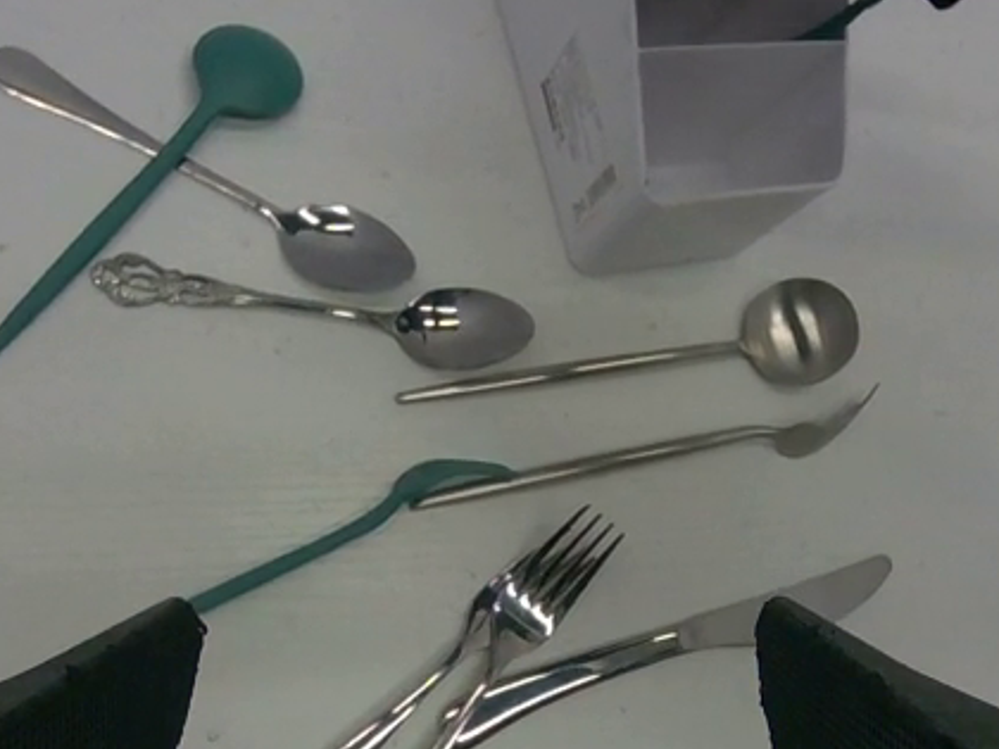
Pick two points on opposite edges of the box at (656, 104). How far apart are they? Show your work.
Real size ≈ 13.0 cm
Endpoints: (526, 104), (843, 104)
Size in the image = 843 - 526 = 317 px
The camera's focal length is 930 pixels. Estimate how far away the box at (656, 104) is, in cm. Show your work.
Depth = focal length * real size / size in the image = 930 * 13.0 / 317 = 38.1 cm
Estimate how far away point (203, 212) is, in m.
0.354
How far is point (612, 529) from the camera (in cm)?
38.7
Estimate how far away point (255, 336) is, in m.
0.353
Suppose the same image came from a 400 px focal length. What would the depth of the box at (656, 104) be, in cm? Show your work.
Depth = focal length * real size / size in the image = 400 * 13.0 / 317 = 16.4 cm
